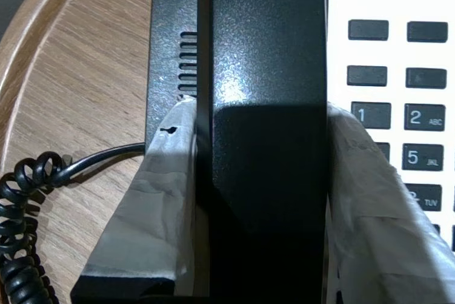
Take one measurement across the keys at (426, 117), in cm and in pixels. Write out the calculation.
Real size ~ 1.5 cm
Opposite edges: (405, 116), (444, 118)
Size in pixels = sqrt((444 - 405)**2 + (118 - 116)**2) = 39 px
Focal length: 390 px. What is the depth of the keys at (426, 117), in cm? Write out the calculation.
Depth = focal length * real size / size in pixels = 390 * 1.5 / 39 = 15.0 cm
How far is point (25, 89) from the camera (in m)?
0.200
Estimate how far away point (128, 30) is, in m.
0.203
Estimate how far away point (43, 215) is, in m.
0.194
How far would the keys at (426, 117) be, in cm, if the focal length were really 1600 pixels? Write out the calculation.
Depth = focal length * real size / size in pixels = 1600 * 1.5 / 39 = 61.5 cm
